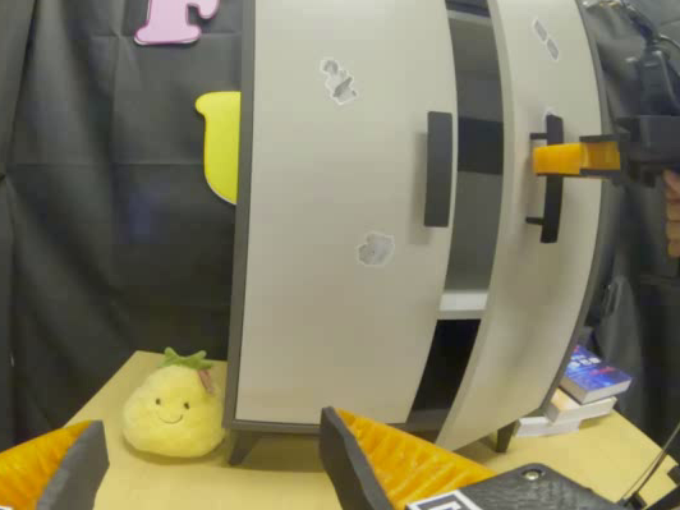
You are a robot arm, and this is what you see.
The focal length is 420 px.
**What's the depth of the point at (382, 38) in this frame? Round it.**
About 23 centimeters from the camera.

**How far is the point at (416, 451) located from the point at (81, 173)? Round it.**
Around 48 centimeters.

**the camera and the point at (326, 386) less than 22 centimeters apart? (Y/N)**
N

